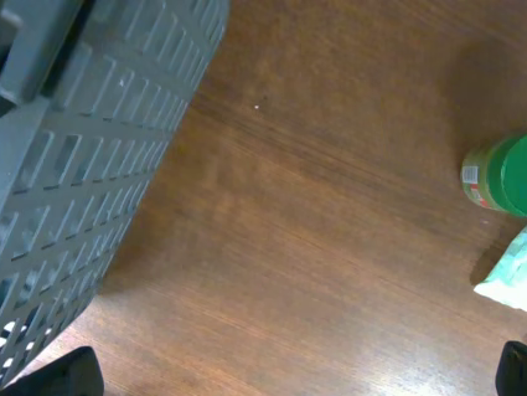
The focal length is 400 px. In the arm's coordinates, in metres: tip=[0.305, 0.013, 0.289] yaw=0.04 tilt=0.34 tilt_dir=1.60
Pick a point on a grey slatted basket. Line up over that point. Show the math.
Grey slatted basket: at (62, 159)
Spot straight below the gripper: (301, 224)
Offset right in the image ≈ -0.109 m
Offset up in the image ≈ 0.052 m
Image right, in the arm's axes = (cos(yaw), sin(yaw)) = (cos(0.04), sin(0.04)) = (0.999, 0.040)
Image up, in the arm's axes = (-sin(yaw), cos(yaw)) = (-0.040, 0.999)
Move = offset right × image right + offset up × image up = -0.109 × (0.999, 0.040) + 0.052 × (-0.040, 0.999) = (-0.111, 0.048) m
Target = tip + move = (0.305, 0.013) + (-0.111, 0.048) = (0.194, 0.061) m
Distance to move = √((-0.111)² + 0.048²) = 0.121 m
Lined up already (within 0.02 m)? 0.121 ≥ 0.02, so no
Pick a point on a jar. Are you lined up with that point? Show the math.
Jar: at (522, 175)
Spot straight below the gripper: (301, 224)
Offset right in the image ≈ 0.168 m
Offset up in the image ≈ 0.048 m
Image right, in the arm's axes = (cos(yaw), sin(yaw)) = (cos(0.04), sin(0.04)) = (0.999, 0.040)
Image up, in the arm's axes = (-sin(yaw), cos(yaw)) = (-0.040, 0.999)
Move = offset right × image right + offset up × image up = 0.168 × (0.999, 0.040) + 0.048 × (-0.040, 0.999) = (0.166, 0.055) m
Target = tip + move = (0.305, 0.013) + (0.166, 0.055) = (0.471, 0.068) m
Distance to move = √(0.166² + 0.055²) = 0.175 m
Lined up (within 0.02 m)? 0.175 ≥ 0.02, so no
